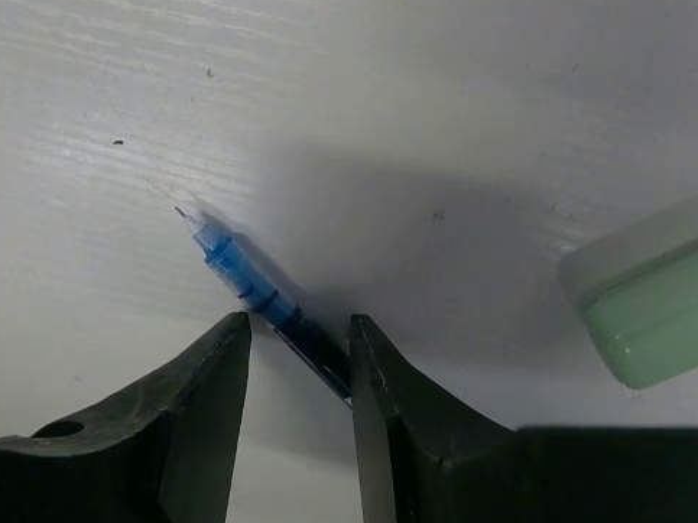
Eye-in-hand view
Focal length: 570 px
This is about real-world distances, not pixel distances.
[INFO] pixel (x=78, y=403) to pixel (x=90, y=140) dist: 85 mm
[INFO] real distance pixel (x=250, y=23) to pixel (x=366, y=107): 29 mm
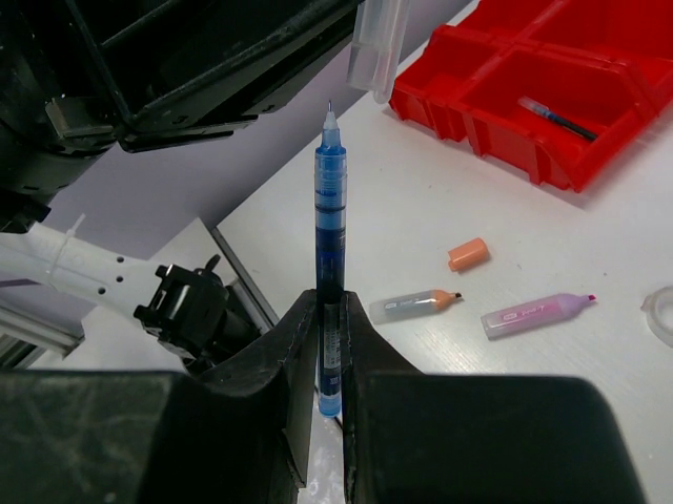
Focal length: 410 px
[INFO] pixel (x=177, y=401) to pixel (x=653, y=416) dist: 397 mm
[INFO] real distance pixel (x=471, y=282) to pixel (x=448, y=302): 33 mm
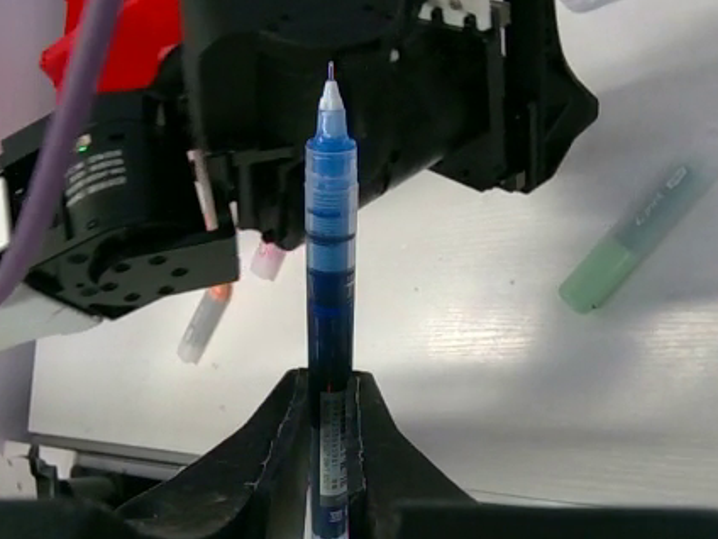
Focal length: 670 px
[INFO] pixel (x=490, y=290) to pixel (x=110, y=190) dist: 274 mm
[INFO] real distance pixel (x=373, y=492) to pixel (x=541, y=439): 350 mm
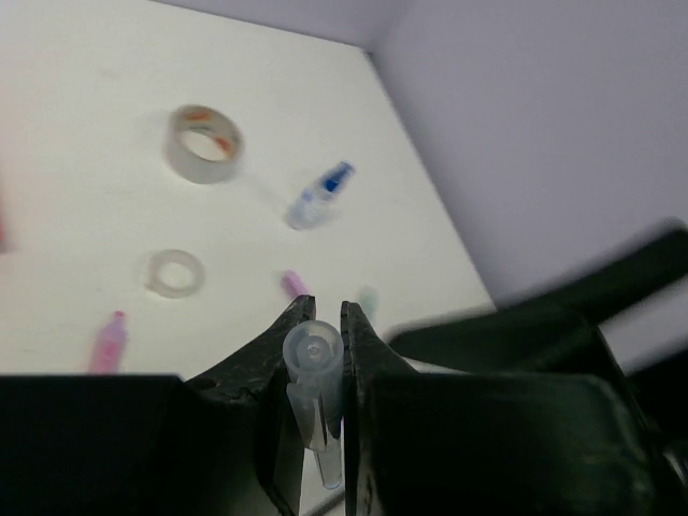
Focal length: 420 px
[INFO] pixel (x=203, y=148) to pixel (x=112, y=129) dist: 105 mm
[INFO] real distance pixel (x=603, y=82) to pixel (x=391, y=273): 423 mm
